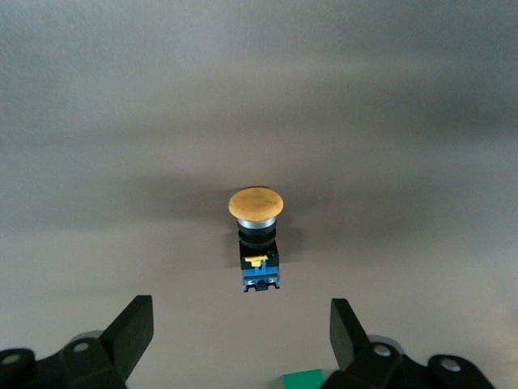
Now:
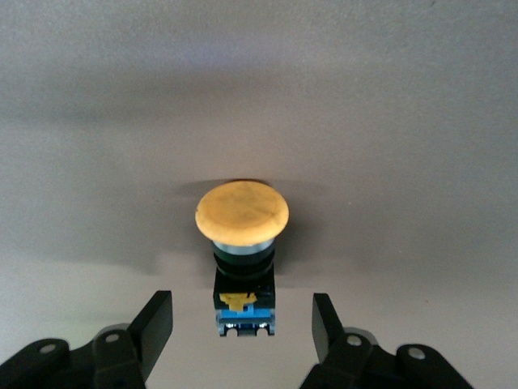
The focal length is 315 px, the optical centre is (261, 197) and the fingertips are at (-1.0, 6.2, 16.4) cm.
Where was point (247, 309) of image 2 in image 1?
[261, 268]
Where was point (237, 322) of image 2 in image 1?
[255, 279]
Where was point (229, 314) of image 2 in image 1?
[250, 272]
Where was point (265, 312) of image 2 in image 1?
[273, 269]
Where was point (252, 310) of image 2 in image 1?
[264, 269]
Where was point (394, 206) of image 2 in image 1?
[347, 198]
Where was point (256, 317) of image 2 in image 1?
[267, 274]
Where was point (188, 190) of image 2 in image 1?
[219, 196]
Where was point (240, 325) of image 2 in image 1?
[257, 282]
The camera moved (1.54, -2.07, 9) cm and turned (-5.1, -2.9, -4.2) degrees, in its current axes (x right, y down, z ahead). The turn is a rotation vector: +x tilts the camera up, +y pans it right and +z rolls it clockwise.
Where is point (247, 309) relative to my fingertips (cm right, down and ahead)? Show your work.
Match in image 1: (261, 268)
Lens distortion: small
Without the rotation = (261, 268) rotated by (5.1, 2.9, 4.2) degrees = (273, 240)
Disparity in y = 240 - 309 = -69 px
Pixels from centre = 240 - 197 = 43 px
Depth = (focal length * move down - pixels from centre * move ahead) / disparity = (315 * (-2.07) - 43 * 9) / (-69) = (-652.05 - 387) / (-69) = -1039.05 / (-69) = 15.1 cm
Right of the camera = (x - centre x) * depth / focal length = (247 - 261) * 15.1 / 315 = -0.7 cm
Down from the camera = (y - centre y) * depth / focal length = (309 - 197) * 15.1 / 315 = 5.4 cm
From the fingertips = (right, down, depth) - fingertips = (-0.7, 5.4, 15.1) - (-1.0, 6.2, 16.4) = (0.3, -0.8, -1.3) cm
Between the fingers? yes
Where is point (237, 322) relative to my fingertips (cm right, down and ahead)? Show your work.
Match in image 1: (255, 279)
Lens distortion: small
Without the rotation = (255, 279) rotated by (5.1, 2.9, 4.2) degrees = (266, 250)
Disparity in y = 250 - 322 = -72 px
Pixels from centre = 250 - 197 = 53 px
Depth = (focal length * move down - pixels from centre * move ahead) / disparity = (315 * (-2.07) - 53 * 9) / (-72) = (-652.05 - 477) / (-72) = -1129.05 / (-72) = 15.7 cm
Right of the camera = (x - centre x) * depth / focal length = (237 - 261) * 15.7 / 315 = -1.2 cm
Down from the camera = (y - centre y) * depth / focal length = (322 - 197) * 15.7 / 315 = 6.2 cm
From the fingertips = (right, down, depth) - fingertips = (-1.2, 6.2, 15.7) - (-1.0, 6.2, 16.4) = (-0.2, 0.0, -0.7) cm
Between the fingers? yes
